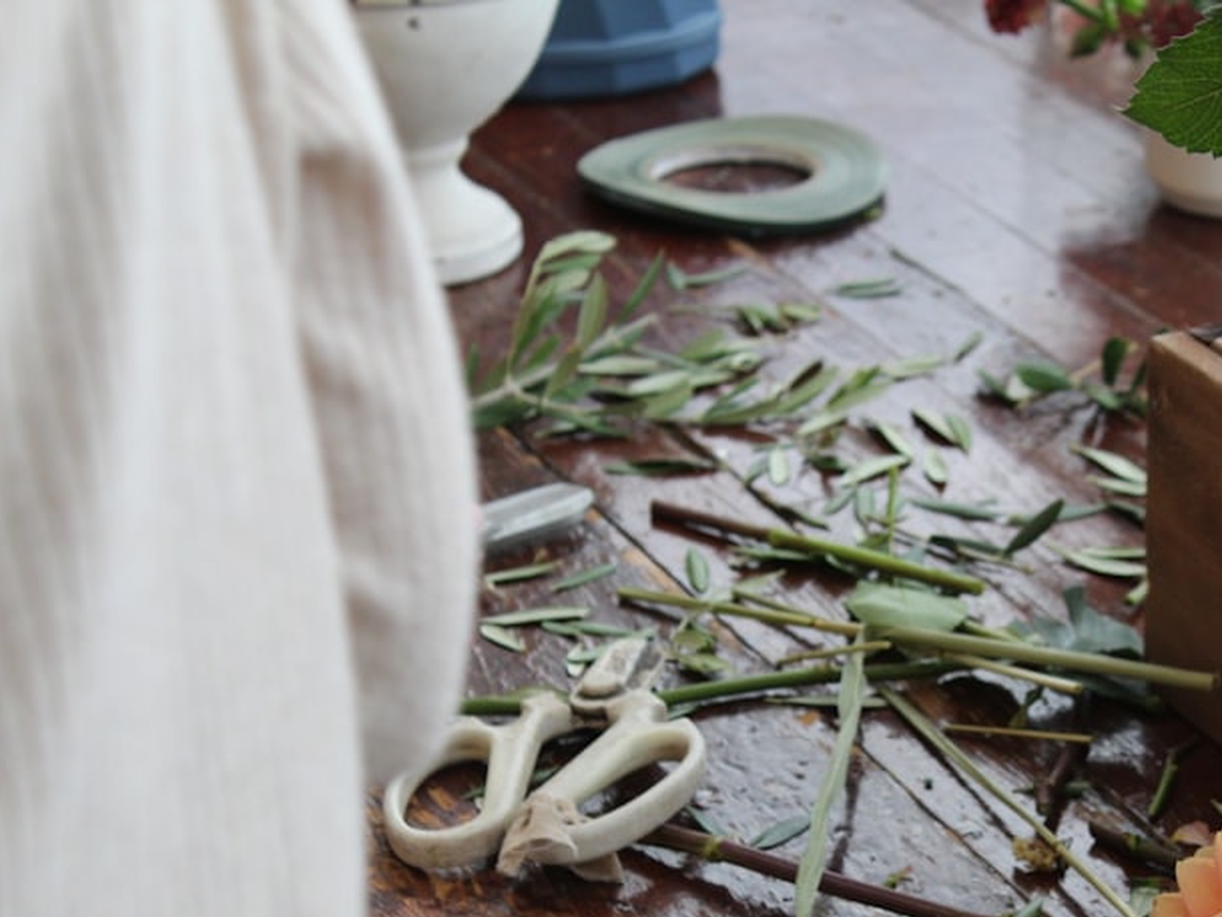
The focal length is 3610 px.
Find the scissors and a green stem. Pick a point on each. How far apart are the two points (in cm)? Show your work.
Scissors: pixel (570, 785), depth ≈ 109.9 cm
Green stem: pixel (885, 895), depth ≈ 106.5 cm
Difference across the image ≈ 10.2 cm
Depth difference = 109.9 - 106.5 = 3.4 cm
Distance = √(difference across the image² + depth difference²) = √(10.2² + 3.4²) = 10.8 cm
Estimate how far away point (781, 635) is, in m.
1.224
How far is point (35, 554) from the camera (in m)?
0.648
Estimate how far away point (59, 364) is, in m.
0.647
